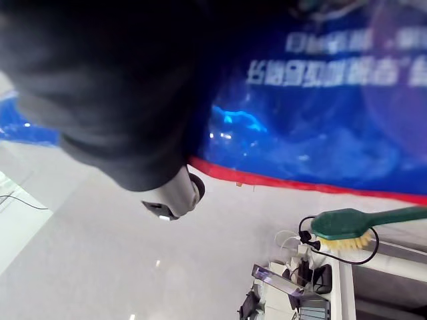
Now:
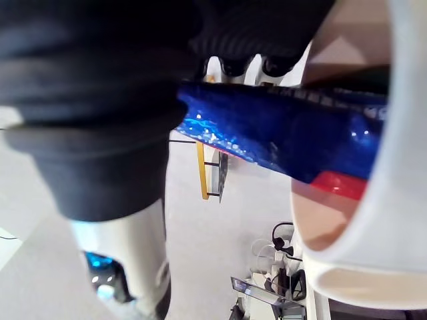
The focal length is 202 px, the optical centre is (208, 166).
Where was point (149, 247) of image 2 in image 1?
moved
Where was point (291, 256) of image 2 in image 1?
[317, 250]
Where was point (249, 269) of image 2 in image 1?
[267, 258]
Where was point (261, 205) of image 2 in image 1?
[291, 196]
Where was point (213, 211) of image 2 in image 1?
[240, 200]
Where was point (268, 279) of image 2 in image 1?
[287, 270]
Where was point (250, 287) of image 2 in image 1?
[272, 275]
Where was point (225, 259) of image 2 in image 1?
[244, 246]
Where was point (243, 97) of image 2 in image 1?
moved
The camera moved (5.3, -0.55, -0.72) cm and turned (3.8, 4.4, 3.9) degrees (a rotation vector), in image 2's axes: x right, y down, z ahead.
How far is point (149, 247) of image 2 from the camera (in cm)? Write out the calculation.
In image 1: it moved, so can't triangulate
Depth by eye: about 7.3 cm
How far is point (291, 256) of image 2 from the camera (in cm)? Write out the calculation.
In image 1: (317, 250)
Lens distortion: small
Without the rotation = (317, 250) rotated by (-3.8, -4.4, -3.9) degrees = (306, 255)
Parallax in x = 306 - 291 = 15 px
Pixels from centre = 306 - 208 = 98 px
Depth = (focal length * move right - pixels from centre * move ahead) / parallax = (202 * 5.3 - 98 * (-0.72)) / 15 = (1070.6 - (-70.56)) / 15 = 1141.16 / 15 = 76.1 cm
